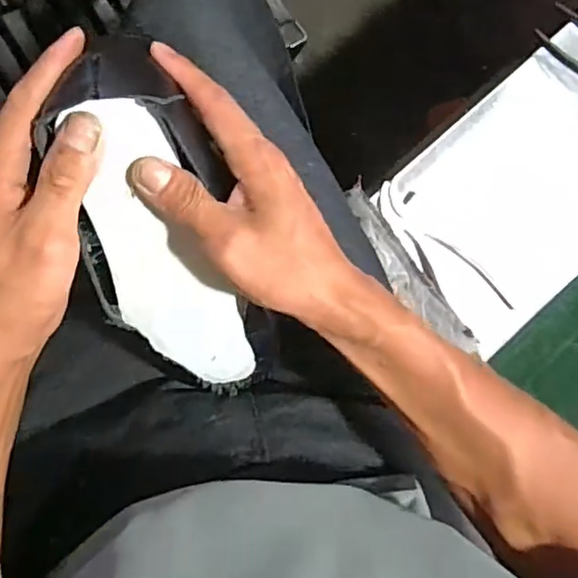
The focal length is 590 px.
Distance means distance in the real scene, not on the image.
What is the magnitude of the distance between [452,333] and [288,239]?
345 millimetres

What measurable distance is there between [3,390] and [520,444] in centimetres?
27.7

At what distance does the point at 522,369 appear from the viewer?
69.4cm

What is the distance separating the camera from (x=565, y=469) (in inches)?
14.01

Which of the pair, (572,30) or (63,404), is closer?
(63,404)

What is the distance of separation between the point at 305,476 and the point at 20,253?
231 millimetres

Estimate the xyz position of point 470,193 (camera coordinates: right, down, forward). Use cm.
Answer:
(19.8, -10.9, 63.0)

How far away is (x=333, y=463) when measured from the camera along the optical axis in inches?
16.77

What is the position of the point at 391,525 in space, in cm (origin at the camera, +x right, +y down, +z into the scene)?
(5.6, 12.1, 36.2)

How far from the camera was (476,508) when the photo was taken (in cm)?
37.8

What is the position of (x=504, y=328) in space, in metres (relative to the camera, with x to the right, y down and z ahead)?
(0.233, 0.032, 0.664)

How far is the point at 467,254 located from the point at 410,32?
2.775 ft

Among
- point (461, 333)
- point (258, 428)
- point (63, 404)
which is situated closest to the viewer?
point (258, 428)

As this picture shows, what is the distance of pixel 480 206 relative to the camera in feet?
2.093

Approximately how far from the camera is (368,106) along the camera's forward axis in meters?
1.327

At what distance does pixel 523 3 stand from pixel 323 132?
1.726ft

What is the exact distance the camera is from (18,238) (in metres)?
0.281

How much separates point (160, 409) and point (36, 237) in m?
0.207

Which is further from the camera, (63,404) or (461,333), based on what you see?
(461,333)

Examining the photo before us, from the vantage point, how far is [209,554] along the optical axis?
33.3cm

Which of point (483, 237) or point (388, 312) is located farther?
point (483, 237)

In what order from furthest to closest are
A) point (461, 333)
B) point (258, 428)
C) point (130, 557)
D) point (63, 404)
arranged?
1. point (461, 333)
2. point (63, 404)
3. point (258, 428)
4. point (130, 557)

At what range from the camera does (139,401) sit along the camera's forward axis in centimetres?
47.2
